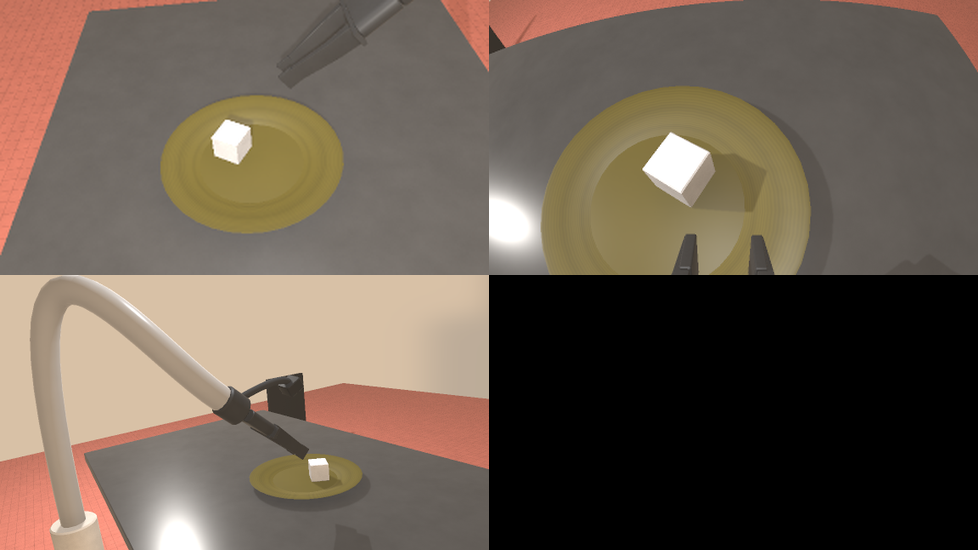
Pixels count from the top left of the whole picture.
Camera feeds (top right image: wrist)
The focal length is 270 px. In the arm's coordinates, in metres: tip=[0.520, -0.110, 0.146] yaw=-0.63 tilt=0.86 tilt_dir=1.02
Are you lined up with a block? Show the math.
Block: pixel (679, 169)
Spot straight below the gripper: (733, 266)
Gap right in the picture: about -0.040 m
Gap up in the picture: about 0.072 m
Picture right, in the arm's axes = (cos(yaw), sin(yaw)) = (cos(-0.63), sin(-0.63)) = (0.808, -0.589)
Picture up, in the arm's axes = (-sin(yaw), cos(yaw)) = (0.589, 0.808)
Move = gap right * picture right + gap up * picture up = -0.040 * (0.808, -0.589) + 0.072 * (0.589, 0.808) = (0.010, 0.082) m
Target = tip + move = (0.520, -0.110) + (0.010, 0.082) = (0.530, -0.028) m
Distance to move = sqrt(0.010^2 + 0.082^2) = 0.083 m
Lined up (within 0.02 m)? 0.083 >= 0.02, so no
